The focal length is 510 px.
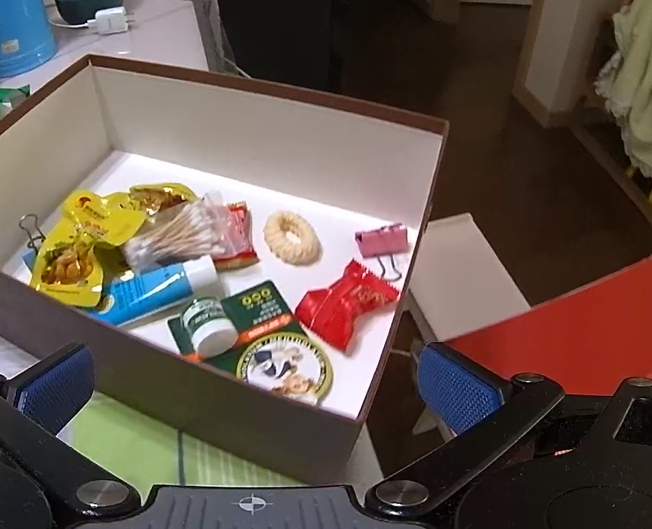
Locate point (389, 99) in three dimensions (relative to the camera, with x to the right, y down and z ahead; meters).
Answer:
(0.272, -0.665, 1.995)

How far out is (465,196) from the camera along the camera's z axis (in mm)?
1636

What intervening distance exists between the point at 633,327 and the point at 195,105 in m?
0.526

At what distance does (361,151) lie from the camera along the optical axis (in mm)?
409

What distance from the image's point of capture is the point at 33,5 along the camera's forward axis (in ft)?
1.977

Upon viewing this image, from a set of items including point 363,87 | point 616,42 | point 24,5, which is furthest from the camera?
point 363,87

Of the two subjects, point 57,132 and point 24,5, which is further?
point 24,5

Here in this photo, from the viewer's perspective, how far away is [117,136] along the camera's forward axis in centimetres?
49.3

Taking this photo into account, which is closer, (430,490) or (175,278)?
(430,490)

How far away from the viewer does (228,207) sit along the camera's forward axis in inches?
16.53

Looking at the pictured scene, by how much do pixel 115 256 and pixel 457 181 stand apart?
1451 mm

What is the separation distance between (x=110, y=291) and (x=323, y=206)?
0.671 ft

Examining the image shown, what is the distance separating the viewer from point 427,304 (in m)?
0.950

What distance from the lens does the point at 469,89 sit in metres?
2.110

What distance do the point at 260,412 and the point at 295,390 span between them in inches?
4.20

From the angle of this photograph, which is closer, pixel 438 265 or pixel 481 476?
pixel 481 476

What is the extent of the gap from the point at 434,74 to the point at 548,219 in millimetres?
941

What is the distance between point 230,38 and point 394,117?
2.741 feet

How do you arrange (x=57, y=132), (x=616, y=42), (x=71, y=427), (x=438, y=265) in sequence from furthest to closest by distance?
(x=616, y=42)
(x=438, y=265)
(x=57, y=132)
(x=71, y=427)

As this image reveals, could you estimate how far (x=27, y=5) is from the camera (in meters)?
0.589

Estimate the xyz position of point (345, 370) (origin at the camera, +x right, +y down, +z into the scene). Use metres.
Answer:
(0.015, 0.075, 0.360)

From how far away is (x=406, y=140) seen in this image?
386 mm

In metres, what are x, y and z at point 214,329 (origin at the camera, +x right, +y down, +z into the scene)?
(-0.075, 0.045, 0.340)
